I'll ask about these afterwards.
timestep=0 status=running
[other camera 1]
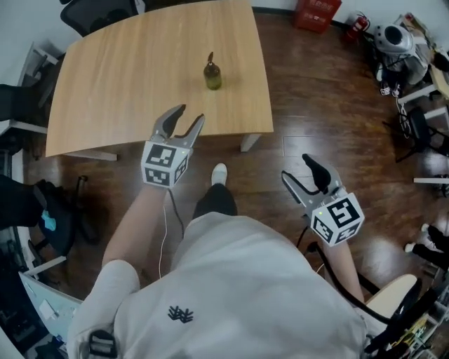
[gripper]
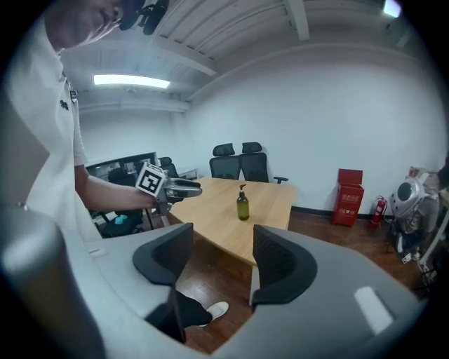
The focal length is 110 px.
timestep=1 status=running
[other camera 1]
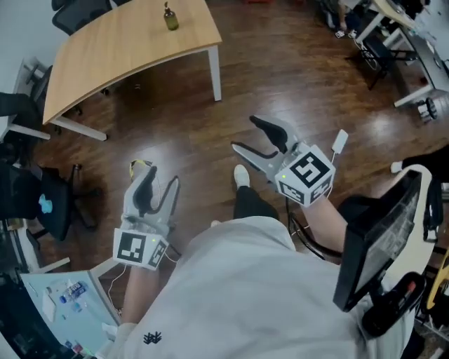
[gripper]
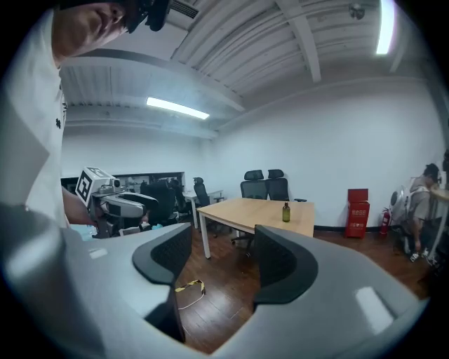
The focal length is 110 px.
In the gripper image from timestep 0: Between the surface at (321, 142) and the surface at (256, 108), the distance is 1043 mm.
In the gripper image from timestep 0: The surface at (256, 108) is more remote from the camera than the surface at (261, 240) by 1345 mm.
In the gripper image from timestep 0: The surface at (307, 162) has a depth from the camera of 1243 mm.
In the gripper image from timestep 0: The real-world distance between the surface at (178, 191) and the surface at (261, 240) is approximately 292 mm.
